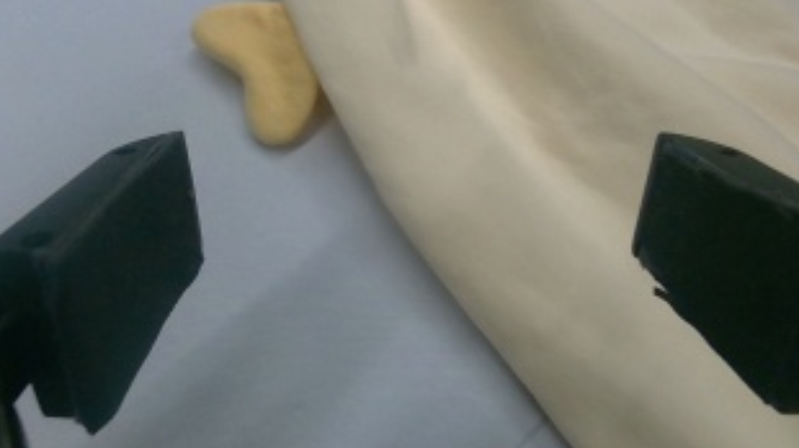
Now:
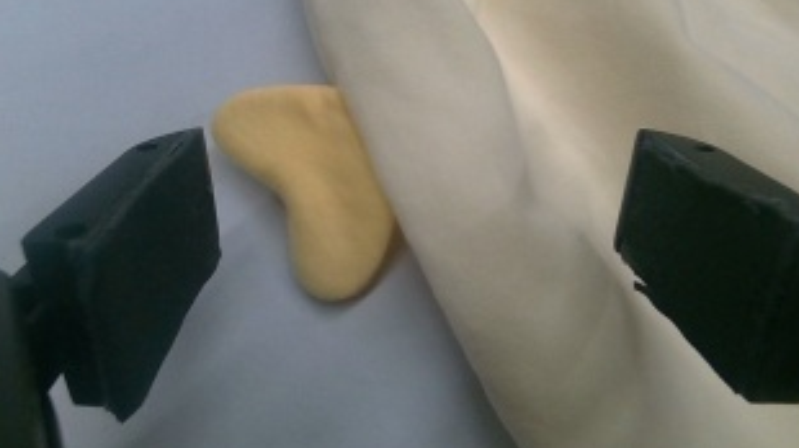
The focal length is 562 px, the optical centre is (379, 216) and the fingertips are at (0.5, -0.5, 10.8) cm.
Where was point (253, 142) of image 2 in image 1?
[220, 37]
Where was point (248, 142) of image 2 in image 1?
[216, 37]
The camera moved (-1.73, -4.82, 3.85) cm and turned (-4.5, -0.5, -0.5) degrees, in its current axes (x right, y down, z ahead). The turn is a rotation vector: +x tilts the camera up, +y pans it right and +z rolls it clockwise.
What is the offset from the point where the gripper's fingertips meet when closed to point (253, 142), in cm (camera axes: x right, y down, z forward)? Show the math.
Same point in image 1: (220, 37)
Lens distortion: small
Without the rotation = (220, 37) rotated by (4.5, 0.5, 0.5) degrees = (223, -14)
Shift in y = -14 - 142 = -156 px
Pixels from centre = -14 - 216 = -230 px
Depth = (focal length * move down - pixels from centre * move ahead) / shift = (562 * (-4.82) - (-230) * 3.85) / (-156) = (-2708.84 - (-885.5)) / (-156) = -1823.34 / (-156) = 11.7 cm
Right of the camera = (x - centre x) * depth / focal length = (253 - 379) * 11.7 / 562 = -2.6 cm
Down from the camera = (y - centre y) * depth / focal length = (142 - 216) * 11.7 / 562 = -1.5 cm
From the fingertips = (right, down, depth) - fingertips = (-2.6, -1.5, 11.7) - (0.5, -0.5, 10.8) = (-3.1, -1.0, 0.9) cm
Between the fingers? maybe
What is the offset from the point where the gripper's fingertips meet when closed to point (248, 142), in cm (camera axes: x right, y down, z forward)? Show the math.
Same point in image 1: (216, 37)
Lens distortion: small
Without the rotation = (216, 37) rotated by (4.5, 0.5, 0.5) degrees = (218, -14)
Shift in y = -14 - 142 = -156 px
Pixels from centre = -14 - 216 = -230 px
Depth = (focal length * move down - pixels from centre * move ahead) / shift = (562 * (-4.82) - (-230) * 3.85) / (-156) = (-2708.84 - (-885.5)) / (-156) = -1823.34 / (-156) = 11.7 cm
Right of the camera = (x - centre x) * depth / focal length = (248 - 379) * 11.7 / 562 = -2.7 cm
Down from the camera = (y - centre y) * depth / focal length = (142 - 216) * 11.7 / 562 = -1.5 cm
From the fingertips = (right, down, depth) - fingertips = (-2.7, -1.5, 11.7) - (0.5, -0.5, 10.8) = (-3.2, -1.0, 0.9) cm
Between the fingers? maybe
